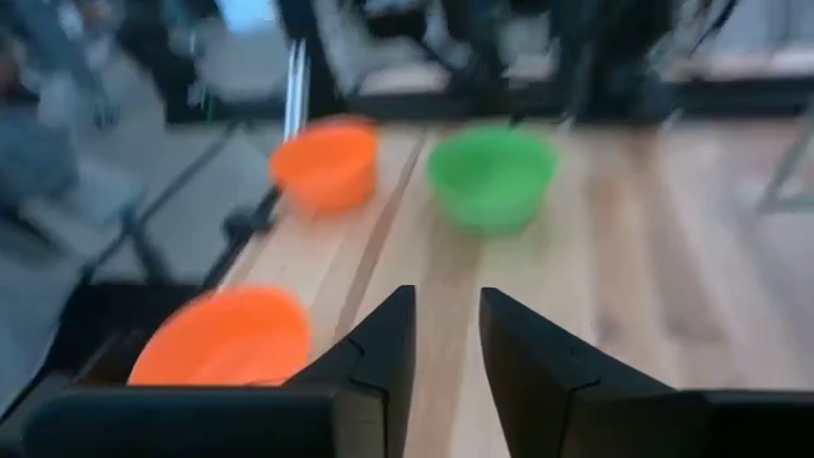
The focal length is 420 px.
Measured side to side, is the orange bowl @ x=323, y=163 larger than 0.26 metres?
a: Yes b: No
b

Work out how far the orange bowl @ x=323, y=163 is from the camera's viewpoint.
a: 0.671 metres b: 0.471 metres
b

